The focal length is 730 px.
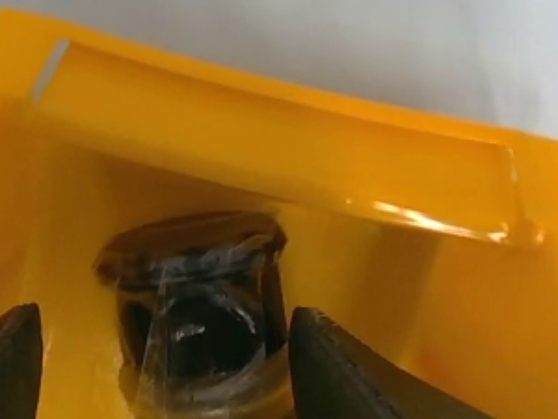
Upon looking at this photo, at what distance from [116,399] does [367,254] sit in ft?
0.237

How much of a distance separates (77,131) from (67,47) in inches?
0.73

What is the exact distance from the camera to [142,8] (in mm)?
166

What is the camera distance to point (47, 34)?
133mm

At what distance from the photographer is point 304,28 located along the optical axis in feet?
0.556

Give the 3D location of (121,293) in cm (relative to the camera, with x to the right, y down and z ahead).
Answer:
(-3.2, 1.7, 14.6)

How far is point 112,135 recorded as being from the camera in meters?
0.126

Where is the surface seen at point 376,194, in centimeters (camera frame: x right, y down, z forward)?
(1.7, -0.3, 13.3)

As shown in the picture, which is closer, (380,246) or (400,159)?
(400,159)

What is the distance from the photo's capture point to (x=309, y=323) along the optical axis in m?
0.135

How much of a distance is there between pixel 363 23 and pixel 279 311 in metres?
0.069

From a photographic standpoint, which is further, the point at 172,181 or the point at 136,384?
the point at 172,181

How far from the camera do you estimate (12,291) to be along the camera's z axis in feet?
0.535

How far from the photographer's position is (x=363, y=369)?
0.109 metres

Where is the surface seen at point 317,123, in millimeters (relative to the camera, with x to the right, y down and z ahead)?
(7, -16, 137)

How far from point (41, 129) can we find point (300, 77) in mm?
68

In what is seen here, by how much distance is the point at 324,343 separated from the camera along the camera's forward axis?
12.3cm

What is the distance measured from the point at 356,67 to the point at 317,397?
0.081 metres

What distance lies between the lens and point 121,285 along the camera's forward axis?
0.146 meters

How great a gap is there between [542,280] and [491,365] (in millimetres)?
25

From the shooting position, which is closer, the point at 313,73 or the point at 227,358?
the point at 227,358
